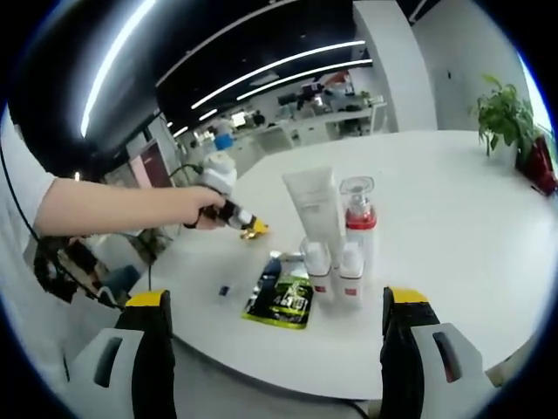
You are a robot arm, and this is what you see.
**Question:** Distance to the spot at (391,222) exceeds distance to the spot at (372,253) by how much?
**Answer:** My estimate is 12.9 cm.

**Question:** Compare the depth of the spot at (303,349) and the spot at (198,324); which is closer to the camera?
**Answer:** The spot at (303,349) is closer to the camera.

**Question:** If you stretched a string from the spot at (391,222) straight to the spot at (303,349), how long would it be?
**Answer:** Around 29.9 cm, point to point.

**Question:** what's the gap in depth from the spot at (185,333) to the spot at (257,75)
**Answer:** It's 334.0 cm deeper.

**Question:** Distance of the spot at (421,207) from camera < 60 cm?
**Answer:** yes

**Question:** In three-dimensional space, how far apart are the spot at (257,75) and the spot at (198,324)?
**Answer:** Close to 482.2 cm.

